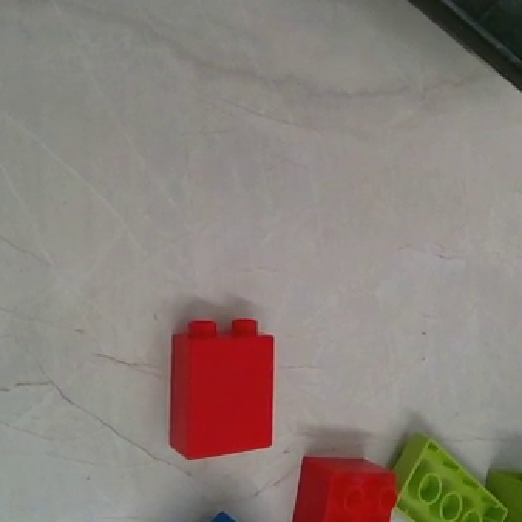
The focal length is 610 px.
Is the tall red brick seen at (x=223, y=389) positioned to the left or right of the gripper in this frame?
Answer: left
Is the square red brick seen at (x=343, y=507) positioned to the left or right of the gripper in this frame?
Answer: right
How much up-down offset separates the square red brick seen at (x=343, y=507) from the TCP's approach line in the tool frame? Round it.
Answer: 4 inches down
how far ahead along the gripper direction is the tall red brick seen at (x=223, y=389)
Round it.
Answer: about 3 inches
